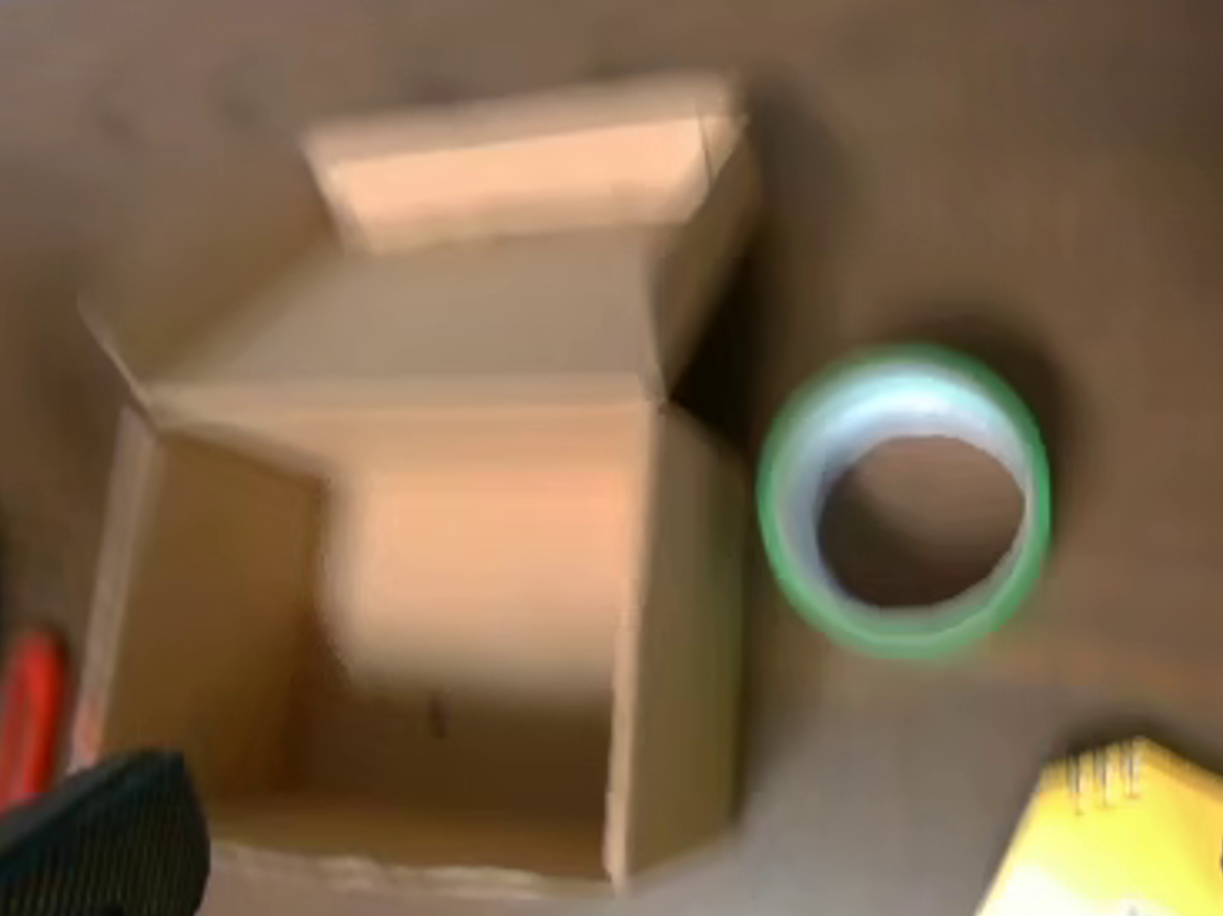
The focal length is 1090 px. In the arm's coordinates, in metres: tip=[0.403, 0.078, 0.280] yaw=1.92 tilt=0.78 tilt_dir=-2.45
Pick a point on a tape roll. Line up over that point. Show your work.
Tape roll: at (900, 392)
Where the gripper would land: (989, 776)
Offset right in the image ≈ -0.017 m
Offset up in the image ≈ 0.120 m
Image right, in the arm's axes = (cos(yaw), sin(yaw)) = (cos(1.92), sin(1.92)) = (-0.342, 0.940)
Image up, in the arm's axes = (-sin(yaw), cos(yaw)) = (-0.940, -0.342)
Move = offset right × image right + offset up × image up = -0.017 × (-0.342, 0.940) + 0.120 × (-0.940, -0.342) = (-0.107, -0.057) m
Goal = tip + move = (0.403, 0.078) + (-0.107, -0.057) = (0.296, 0.021) m
Distance to move = √((-0.107)² + (-0.057)²) = 0.121 m
Lined up to begin with (within 0.02 m)? 0.121 ≥ 0.02, so no
